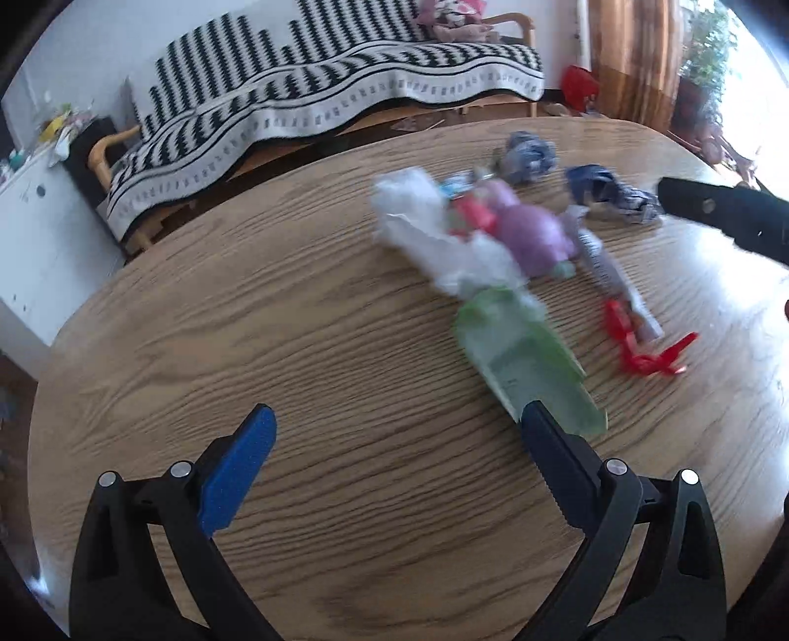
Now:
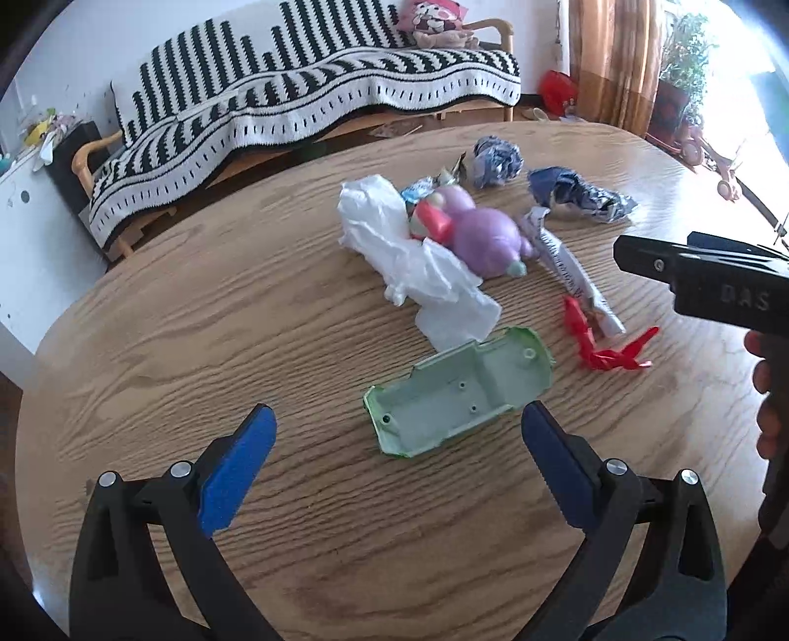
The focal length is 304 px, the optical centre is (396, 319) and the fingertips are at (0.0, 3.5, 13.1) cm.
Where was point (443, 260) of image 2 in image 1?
[491, 255]
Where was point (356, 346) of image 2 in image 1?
[393, 346]
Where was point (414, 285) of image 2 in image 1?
[460, 282]
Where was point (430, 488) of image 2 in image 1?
[467, 497]
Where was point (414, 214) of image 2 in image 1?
[454, 209]
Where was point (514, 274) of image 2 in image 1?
[556, 274]
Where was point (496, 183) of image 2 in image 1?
[529, 180]
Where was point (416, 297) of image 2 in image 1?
[464, 293]
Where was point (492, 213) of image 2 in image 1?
[536, 209]
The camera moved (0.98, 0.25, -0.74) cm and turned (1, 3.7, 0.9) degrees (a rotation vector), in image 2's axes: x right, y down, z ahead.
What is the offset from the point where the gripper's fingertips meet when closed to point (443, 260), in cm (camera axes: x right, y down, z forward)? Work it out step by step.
Same point in image 1: (491, 255)
Lens distortion: too large to triangulate
Estimated depth ≈ 13.8 cm
Right of the camera = (x − centre x) × depth ÷ focal length = (443 − 396) × 13.8 ÷ 304 = 2.1 cm
Down from the camera = (y − centre y) × depth ÷ focal length = (260 − 319) × 13.8 ÷ 304 = -2.7 cm
From the fingertips = (right, down, depth) − fingertips = (2.1, -2.7, 13.8) − (0.0, 3.5, 13.1) = (2.1, -6.2, 0.7) cm
Would closing now pinch that exact spot? no
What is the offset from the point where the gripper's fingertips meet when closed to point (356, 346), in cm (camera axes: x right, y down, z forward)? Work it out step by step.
Same point in image 1: (393, 346)
Lens distortion: small
Corrected for the turn = (393, 346) rotated by (-1, -3.7, -0.9) degrees = (374, 352)
Disparity in x = 374 − 356 = 18 px
Pixels from centre = 374 − 396 = -22 px
Depth = (focal length × move right − pixels from centre × move ahead) ÷ disparity = (304 × 0.98 − (-22) × (-0.74)) ÷ 18 = (297.92 − 16.28) ÷ 18 = 281.64 ÷ 18 = 15.6 cm
Right of the camera = (x − centre x) × depth ÷ focal length = (356 − 396) × 15.6 ÷ 304 = -2.1 cm
Down from the camera = (y − centre y) × depth ÷ focal length = (346 − 319) × 15.6 ÷ 304 = 1.4 cm
From the fingertips = (right, down, depth) − fingertips = (-2.1, 1.4, 15.6) − (0.0, 3.5, 13.1) = (-2.1, -2.1, 2.5) cm
Would closing now pinch that exact spot? no
